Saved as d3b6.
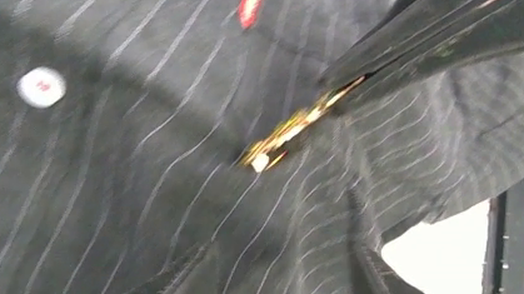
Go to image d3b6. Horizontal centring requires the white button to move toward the right.
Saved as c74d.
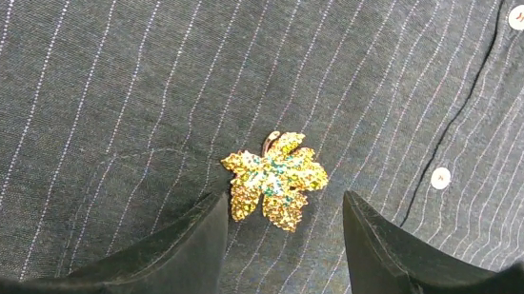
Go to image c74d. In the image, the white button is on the right.
